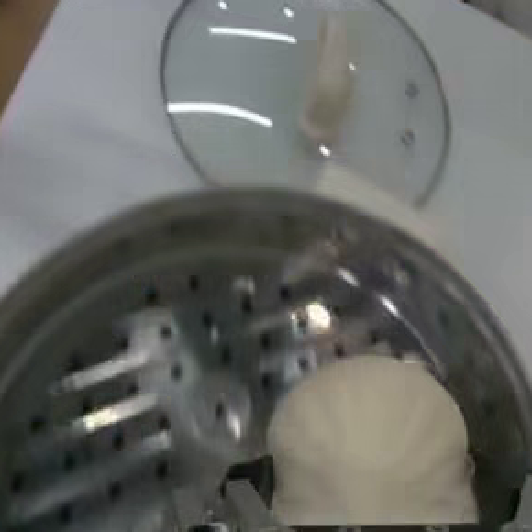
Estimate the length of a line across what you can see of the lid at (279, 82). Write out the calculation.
Real span ≈ 28.5 cm
Edges: (162, 72), (443, 98)
Span in pixels = sqrt((443 - 162)^2 + (98 - 72)^2) = 282 px
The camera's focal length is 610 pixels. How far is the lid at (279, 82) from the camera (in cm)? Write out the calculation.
Distance = focal length * real span / span in pixels = 610 * 28.5 / 282 = 61.6 cm
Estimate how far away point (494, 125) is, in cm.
65.4
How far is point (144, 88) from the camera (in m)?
0.529
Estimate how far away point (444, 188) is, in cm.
61.1
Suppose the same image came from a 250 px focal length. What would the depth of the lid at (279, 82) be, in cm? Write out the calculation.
Distance = focal length * real span / span in pixels = 250 * 28.5 / 282 = 25.3 cm
